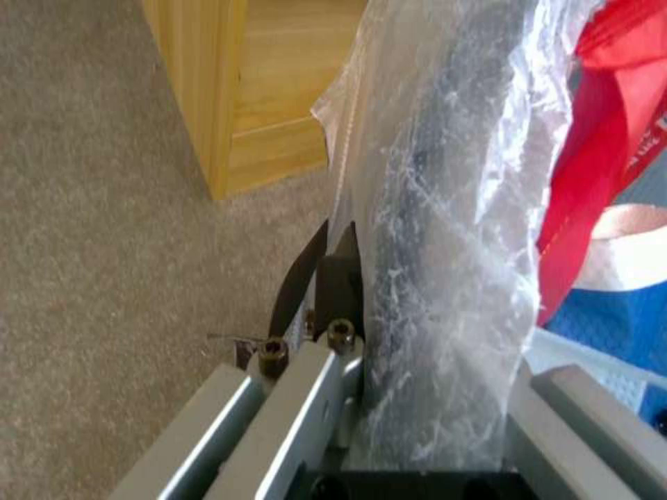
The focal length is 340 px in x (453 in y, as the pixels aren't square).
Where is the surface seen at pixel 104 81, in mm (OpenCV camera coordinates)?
(-321, -182, 478)

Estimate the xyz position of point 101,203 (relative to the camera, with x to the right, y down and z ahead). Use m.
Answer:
(-0.278, -0.044, 0.409)

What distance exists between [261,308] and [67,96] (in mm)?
338

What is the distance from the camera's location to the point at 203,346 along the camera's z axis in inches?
15.22

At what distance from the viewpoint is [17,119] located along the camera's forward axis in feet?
1.361

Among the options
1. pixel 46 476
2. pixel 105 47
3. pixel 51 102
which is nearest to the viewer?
pixel 46 476

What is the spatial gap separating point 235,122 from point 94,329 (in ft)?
0.757

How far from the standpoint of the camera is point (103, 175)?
0.424 meters

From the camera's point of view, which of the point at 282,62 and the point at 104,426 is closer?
the point at 104,426

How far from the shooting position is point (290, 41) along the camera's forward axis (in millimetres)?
513

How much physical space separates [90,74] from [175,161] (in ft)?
0.511

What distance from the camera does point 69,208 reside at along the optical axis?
394mm

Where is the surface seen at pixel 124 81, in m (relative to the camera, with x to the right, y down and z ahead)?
(-0.300, -0.186, 0.490)

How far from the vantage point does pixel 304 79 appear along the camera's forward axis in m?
0.494

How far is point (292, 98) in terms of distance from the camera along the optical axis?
47.0 centimetres

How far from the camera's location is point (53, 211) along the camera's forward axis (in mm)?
387

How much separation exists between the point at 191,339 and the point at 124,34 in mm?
393

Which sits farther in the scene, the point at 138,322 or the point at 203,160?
the point at 203,160

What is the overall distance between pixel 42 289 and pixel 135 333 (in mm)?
99

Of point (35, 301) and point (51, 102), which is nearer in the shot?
point (35, 301)

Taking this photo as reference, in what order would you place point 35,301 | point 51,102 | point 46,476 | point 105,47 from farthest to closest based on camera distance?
point 105,47 > point 51,102 > point 35,301 > point 46,476

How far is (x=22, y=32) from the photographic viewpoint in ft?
1.528

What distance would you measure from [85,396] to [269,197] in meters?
0.279
